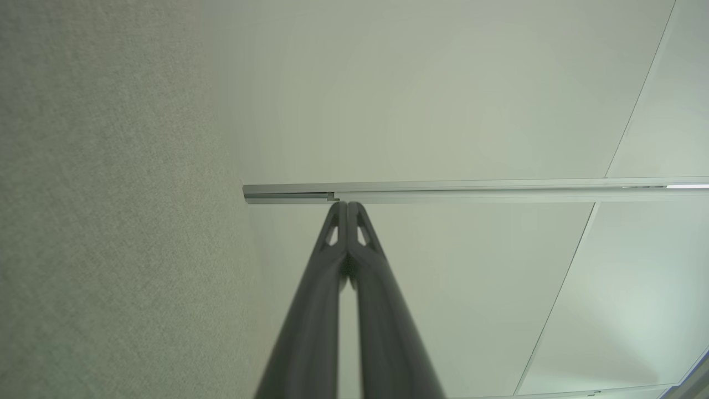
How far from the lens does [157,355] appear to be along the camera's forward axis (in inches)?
8.23

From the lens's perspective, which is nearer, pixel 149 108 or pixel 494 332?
pixel 149 108

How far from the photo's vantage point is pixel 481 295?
2.744ft

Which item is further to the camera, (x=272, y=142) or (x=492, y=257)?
(x=492, y=257)

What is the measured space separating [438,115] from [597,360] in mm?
1083

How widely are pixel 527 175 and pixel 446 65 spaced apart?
1.129ft

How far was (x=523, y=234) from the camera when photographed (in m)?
0.74

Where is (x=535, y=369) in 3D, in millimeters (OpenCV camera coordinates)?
(661, 661, 963)

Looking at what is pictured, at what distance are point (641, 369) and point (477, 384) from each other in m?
0.61

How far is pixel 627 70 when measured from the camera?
589 mm

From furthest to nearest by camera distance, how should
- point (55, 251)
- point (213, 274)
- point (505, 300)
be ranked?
point (505, 300) → point (213, 274) → point (55, 251)

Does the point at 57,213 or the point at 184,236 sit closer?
the point at 57,213

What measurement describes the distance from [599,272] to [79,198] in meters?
1.11

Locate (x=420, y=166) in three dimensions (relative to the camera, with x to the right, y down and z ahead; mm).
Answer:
(170, -62, 710)

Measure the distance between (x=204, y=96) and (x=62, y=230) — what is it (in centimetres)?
20.5

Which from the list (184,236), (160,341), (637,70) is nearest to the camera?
(160,341)

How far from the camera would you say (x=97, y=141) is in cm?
16.6

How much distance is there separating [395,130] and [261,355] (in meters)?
0.54

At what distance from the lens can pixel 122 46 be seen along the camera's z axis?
0.615ft

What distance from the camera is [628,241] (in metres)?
0.74

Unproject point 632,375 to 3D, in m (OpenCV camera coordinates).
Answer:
(1.053, 0.708, 0.959)

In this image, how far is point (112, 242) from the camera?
0.573 feet

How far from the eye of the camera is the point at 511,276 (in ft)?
2.64
